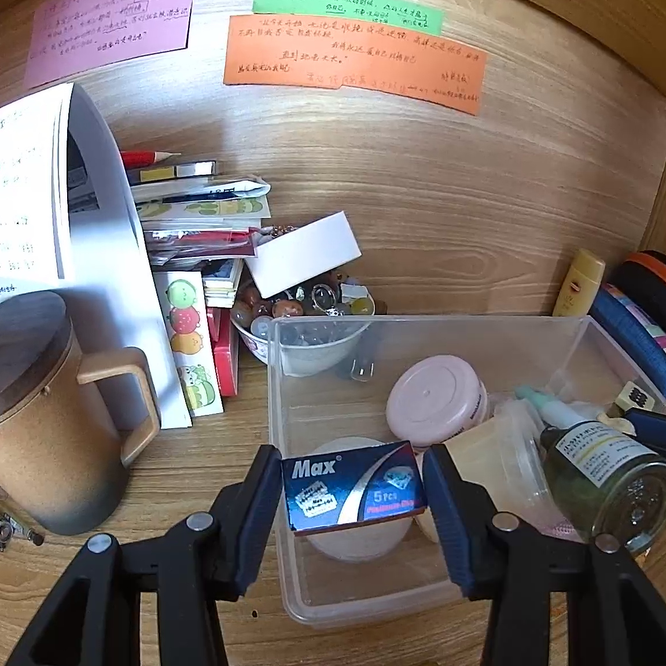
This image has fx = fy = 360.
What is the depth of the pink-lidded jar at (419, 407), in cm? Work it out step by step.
Real size ≈ 6.0 cm
Edges: (387, 423), (478, 378)
Size in the image = √((478 − 387)² + (423 − 378)²) = 102 px
Distance from the camera = focal length × real size ÷ size in the image = 360 × 6.0 ÷ 102 = 21.2 cm
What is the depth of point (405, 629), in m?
0.14
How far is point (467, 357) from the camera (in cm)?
25.1
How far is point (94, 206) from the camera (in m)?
0.11
